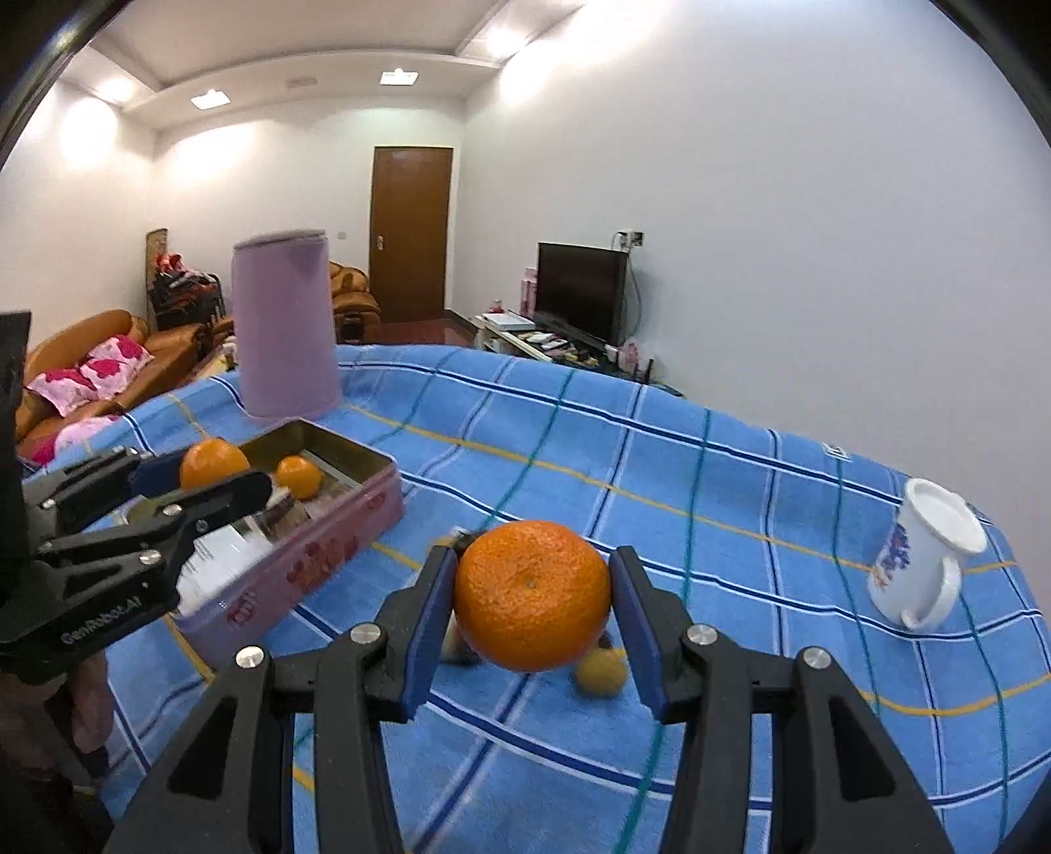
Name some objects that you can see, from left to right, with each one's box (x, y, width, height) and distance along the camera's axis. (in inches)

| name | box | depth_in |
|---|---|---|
| pink rectangular box | [174, 421, 229, 247] | 8.4 |
| pink cylindrical container | [232, 231, 110, 188] | 15.6 |
| brown leather sofa | [329, 261, 52, 81] | 130.2 |
| brown wooden door | [369, 147, 84, 176] | 138.8 |
| black television | [533, 243, 95, 106] | 75.8 |
| small yellow-green fruit | [574, 646, 55, 52] | 7.2 |

